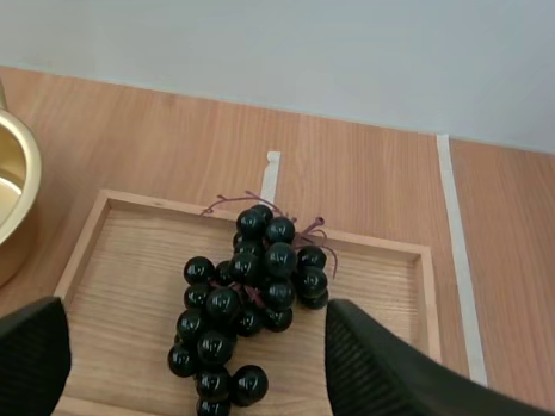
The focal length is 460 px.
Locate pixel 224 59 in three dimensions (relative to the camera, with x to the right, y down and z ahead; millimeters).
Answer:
(-49, -137, 418)

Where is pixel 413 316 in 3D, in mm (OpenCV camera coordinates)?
(97, 78, 340)

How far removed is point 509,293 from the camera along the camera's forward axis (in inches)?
14.60

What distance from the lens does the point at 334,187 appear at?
411 millimetres

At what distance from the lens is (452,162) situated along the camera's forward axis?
1.461ft

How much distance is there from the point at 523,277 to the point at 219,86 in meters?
0.314

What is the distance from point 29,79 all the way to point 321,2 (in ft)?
0.978

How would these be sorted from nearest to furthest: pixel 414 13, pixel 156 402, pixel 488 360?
pixel 156 402
pixel 488 360
pixel 414 13

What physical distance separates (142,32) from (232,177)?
15.4cm

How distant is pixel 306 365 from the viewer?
0.311m

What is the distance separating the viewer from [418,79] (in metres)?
0.414

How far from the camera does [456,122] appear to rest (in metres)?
0.449

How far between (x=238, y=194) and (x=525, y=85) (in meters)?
0.266

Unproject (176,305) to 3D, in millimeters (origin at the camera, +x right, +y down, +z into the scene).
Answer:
(-71, 69, 322)

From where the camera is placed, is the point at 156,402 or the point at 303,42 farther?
the point at 303,42

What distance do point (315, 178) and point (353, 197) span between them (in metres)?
0.037

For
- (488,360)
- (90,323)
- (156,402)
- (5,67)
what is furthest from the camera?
(5,67)

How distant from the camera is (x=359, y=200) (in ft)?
1.334

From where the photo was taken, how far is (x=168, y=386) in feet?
0.955

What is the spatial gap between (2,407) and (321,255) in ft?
0.806

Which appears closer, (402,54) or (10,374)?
(10,374)

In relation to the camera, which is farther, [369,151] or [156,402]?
[369,151]

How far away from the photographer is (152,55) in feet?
1.388
